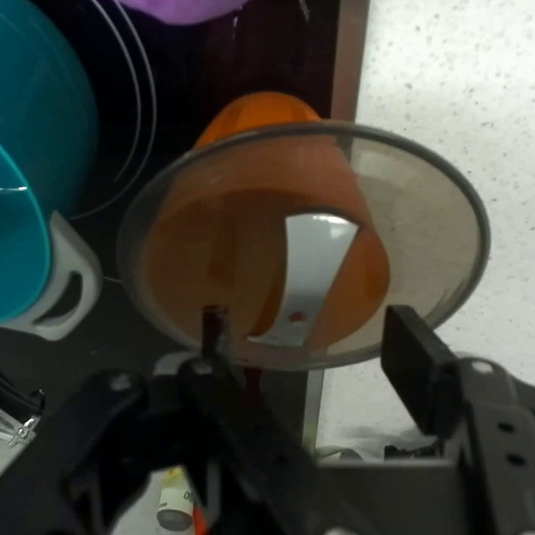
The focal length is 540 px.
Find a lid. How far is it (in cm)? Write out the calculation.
Position in the image: (310, 224)
Edge pixels: (119, 261), (488, 229)
Size in pixels = sqrt((488 - 119)**2 + (261 - 229)**2) = 370 px
Real size ~ 10.9 cm
Distance = focal length * real size / size in pixels = 540 * 10.9 / 370 = 15.9 cm
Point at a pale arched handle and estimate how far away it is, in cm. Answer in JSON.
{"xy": [73, 257], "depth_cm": 17.5}
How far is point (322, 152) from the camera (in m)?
0.14
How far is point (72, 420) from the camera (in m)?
0.10
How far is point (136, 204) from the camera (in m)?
0.15
